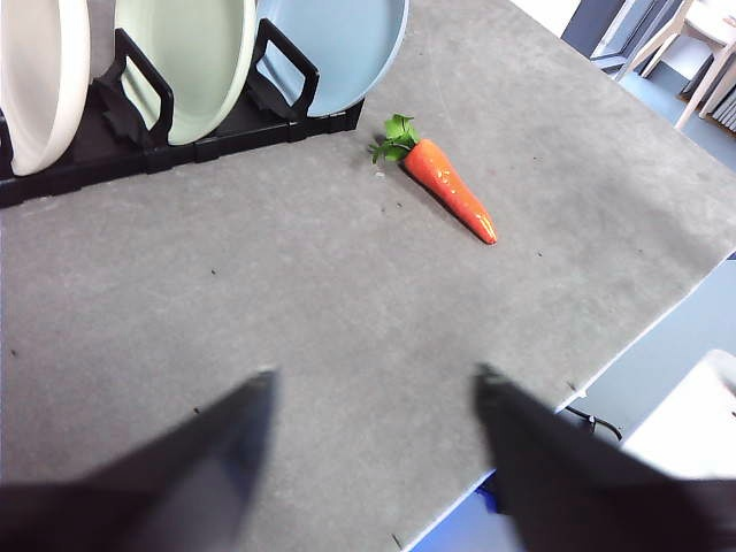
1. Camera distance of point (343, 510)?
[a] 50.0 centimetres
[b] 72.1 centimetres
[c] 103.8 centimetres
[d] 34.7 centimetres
[d]
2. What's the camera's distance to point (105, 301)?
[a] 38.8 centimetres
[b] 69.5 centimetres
[a]
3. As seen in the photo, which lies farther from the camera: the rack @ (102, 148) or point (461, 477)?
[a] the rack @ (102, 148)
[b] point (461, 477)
[a]
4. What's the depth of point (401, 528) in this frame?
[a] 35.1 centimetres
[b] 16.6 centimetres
[a]
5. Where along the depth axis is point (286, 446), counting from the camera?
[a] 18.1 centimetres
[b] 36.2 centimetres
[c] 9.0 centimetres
[b]
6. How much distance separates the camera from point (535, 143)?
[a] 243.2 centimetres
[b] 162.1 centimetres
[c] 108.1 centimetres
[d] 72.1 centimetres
[d]
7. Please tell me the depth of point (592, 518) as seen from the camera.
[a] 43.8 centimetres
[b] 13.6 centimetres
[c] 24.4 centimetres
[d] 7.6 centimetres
[d]
